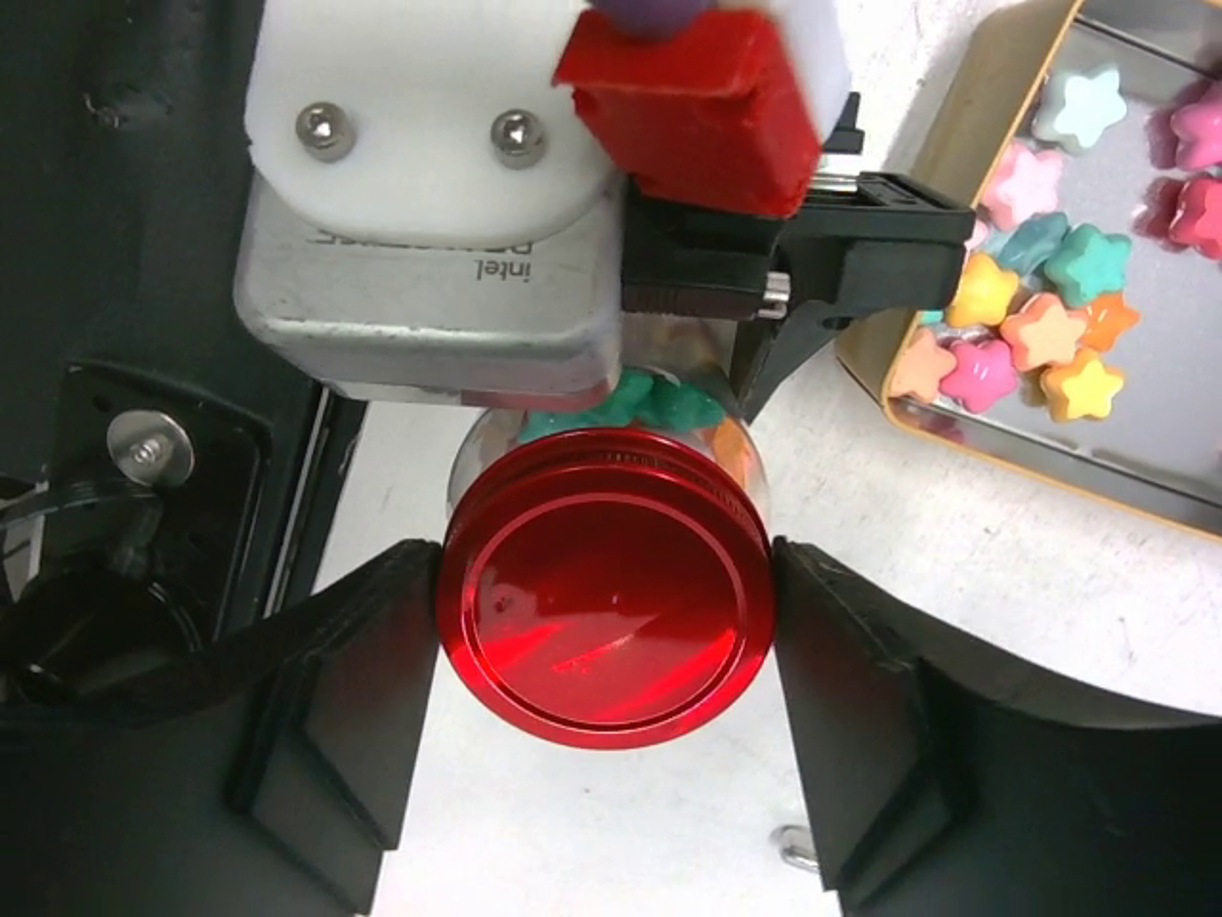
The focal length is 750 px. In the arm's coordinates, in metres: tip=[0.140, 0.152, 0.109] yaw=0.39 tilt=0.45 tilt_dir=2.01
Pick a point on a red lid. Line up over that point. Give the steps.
Red lid: at (604, 591)
Going straight down, the gripper lands at: (592, 550)
Gap right in the image: about 0.002 m
Gap up in the image: about 0.002 m
Image right, in the arm's axes = (cos(yaw), sin(yaw)) = (cos(0.39), sin(0.39)) = (0.925, 0.380)
Image up, in the arm's axes = (-sin(yaw), cos(yaw)) = (-0.380, 0.925)
Move = gap right * image right + gap up * image up = 0.002 * (0.925, 0.380) + 0.002 * (-0.380, 0.925) = (0.001, 0.003) m
Goal = tip + move = (0.140, 0.152) + (0.001, 0.003) = (0.141, 0.155) m
Distance to move = sqrt(0.001^2 + 0.003^2) = 0.003 m
Already lined up (within 0.02 m)? 0.003 < 0.02, so yes
